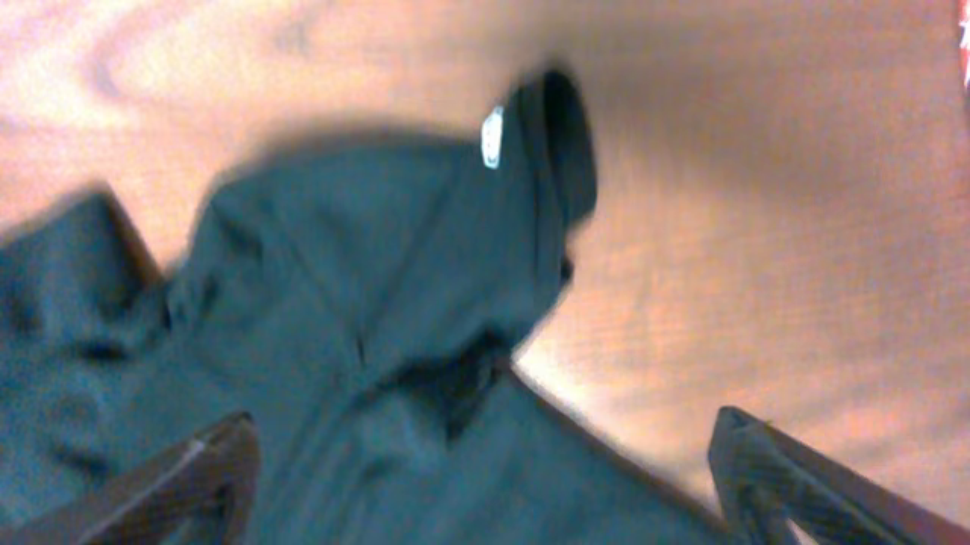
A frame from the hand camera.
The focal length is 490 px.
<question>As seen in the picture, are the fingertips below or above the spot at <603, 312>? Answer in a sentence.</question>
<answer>The fingertips appear below the spot at <603, 312> in the picture.</answer>
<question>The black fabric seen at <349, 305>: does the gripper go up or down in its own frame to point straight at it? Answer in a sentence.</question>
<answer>In the gripper frame, the vertical direction toward the black fabric seen at <349, 305> is down.</answer>
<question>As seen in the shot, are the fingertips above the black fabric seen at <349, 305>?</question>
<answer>No.</answer>
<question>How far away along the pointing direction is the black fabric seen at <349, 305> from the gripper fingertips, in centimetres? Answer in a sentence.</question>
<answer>Along the gripper's pointing direction, the black fabric seen at <349, 305> lies ahead of the fingertips by 14.3cm.</answer>
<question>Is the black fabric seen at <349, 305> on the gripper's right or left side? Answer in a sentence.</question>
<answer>To grasp the black fabric seen at <349, 305>, the jaws have to slide left.</answer>
